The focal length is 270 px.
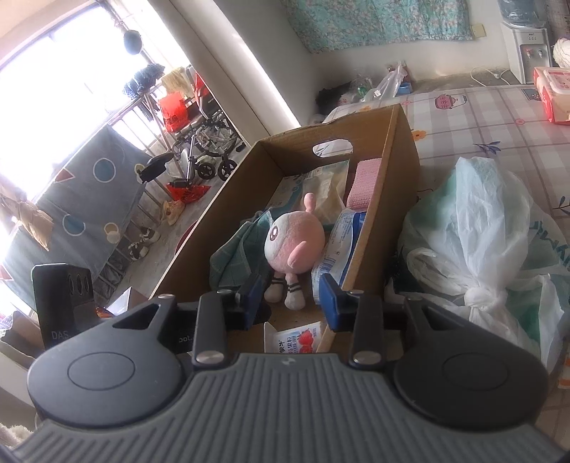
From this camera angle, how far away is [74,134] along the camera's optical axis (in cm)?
178.5

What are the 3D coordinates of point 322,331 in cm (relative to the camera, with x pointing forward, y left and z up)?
(24.1, -3.1, -11.0)

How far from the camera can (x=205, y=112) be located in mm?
1815

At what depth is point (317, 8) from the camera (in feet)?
4.692

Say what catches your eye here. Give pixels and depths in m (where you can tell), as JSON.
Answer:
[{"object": "knotted white-green plastic bag", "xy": [481, 228], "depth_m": 0.173}, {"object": "white strawberry pouch", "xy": [296, 338], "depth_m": 0.245}, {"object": "open cardboard box", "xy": [403, 150], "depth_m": 0.317}, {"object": "patterned bedsheet", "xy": [492, 118], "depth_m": 0.373}, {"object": "pink plush doll", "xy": [296, 242], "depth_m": 0.323}, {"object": "red wipes pack", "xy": [552, 93]}]

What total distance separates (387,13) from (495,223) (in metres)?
1.818

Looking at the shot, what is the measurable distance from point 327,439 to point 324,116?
197.0 centimetres

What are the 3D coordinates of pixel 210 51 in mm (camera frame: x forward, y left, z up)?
(1465, 533, 1098)

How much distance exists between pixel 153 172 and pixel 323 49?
163.5 cm

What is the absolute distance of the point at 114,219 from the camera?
1.973 m

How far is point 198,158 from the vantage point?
1972 mm

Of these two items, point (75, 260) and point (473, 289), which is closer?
point (473, 289)

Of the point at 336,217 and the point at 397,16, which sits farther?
the point at 397,16

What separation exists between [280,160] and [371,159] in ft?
0.624

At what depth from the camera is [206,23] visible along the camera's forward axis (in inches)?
50.87

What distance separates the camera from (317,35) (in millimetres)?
1621

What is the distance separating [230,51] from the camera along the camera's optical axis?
1423 millimetres
